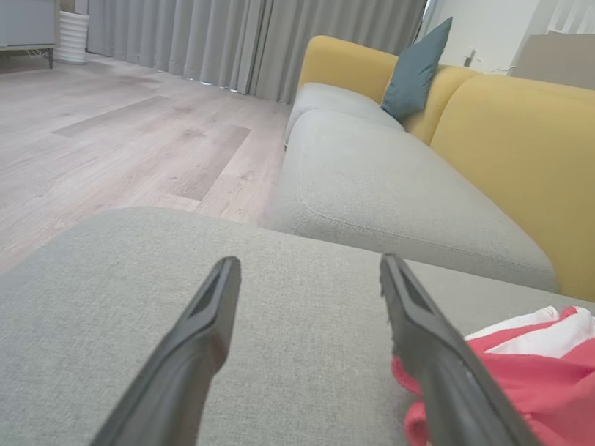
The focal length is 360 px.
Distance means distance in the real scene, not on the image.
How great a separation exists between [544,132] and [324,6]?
9.922ft

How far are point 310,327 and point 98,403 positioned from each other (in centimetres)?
15.9

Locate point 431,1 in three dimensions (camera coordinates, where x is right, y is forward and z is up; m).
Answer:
(1.206, 3.200, 1.996)

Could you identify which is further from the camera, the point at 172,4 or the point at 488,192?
the point at 172,4

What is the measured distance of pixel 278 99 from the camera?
12.055 feet

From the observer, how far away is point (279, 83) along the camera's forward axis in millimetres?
3608

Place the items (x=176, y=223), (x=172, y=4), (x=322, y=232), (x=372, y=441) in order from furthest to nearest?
(x=172, y=4) > (x=322, y=232) > (x=176, y=223) > (x=372, y=441)

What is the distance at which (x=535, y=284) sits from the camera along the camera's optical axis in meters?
0.66

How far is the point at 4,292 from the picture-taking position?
28.6cm

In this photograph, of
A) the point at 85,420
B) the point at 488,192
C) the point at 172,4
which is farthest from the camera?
the point at 172,4

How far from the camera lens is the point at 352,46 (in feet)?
8.83

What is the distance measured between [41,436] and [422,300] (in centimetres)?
22.1

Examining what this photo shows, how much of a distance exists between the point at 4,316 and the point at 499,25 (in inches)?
92.42

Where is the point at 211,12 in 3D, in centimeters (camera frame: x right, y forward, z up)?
(-78.8, 333.9, 193.1)

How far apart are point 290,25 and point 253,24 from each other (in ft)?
1.11

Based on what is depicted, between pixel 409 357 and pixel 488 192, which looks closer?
pixel 409 357

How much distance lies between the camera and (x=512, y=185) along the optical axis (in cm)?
95.0

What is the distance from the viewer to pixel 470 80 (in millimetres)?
1458

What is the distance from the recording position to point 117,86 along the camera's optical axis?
256.3cm

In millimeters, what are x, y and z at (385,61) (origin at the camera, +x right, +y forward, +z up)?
(642, 2616, 1172)

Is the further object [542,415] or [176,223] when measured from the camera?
[176,223]

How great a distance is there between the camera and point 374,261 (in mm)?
440

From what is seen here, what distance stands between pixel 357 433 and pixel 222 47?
12.438 ft
